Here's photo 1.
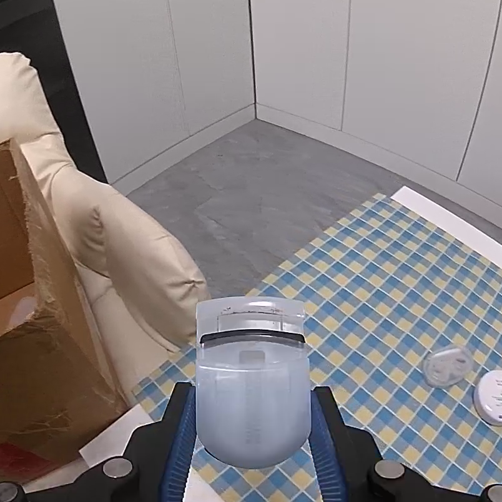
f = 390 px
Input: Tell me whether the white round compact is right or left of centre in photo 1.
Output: Right.
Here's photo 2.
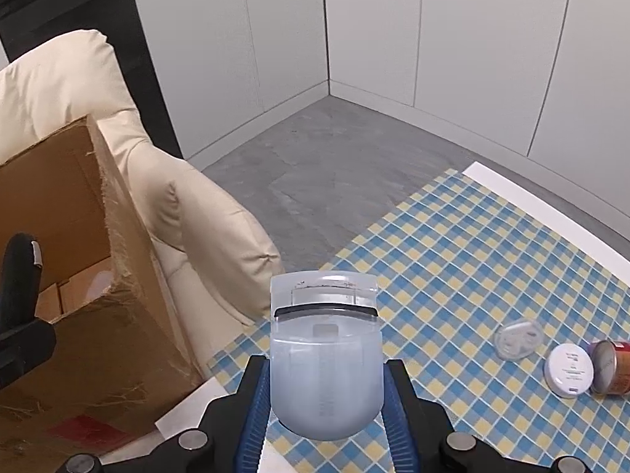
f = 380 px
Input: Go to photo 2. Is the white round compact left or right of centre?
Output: Right.
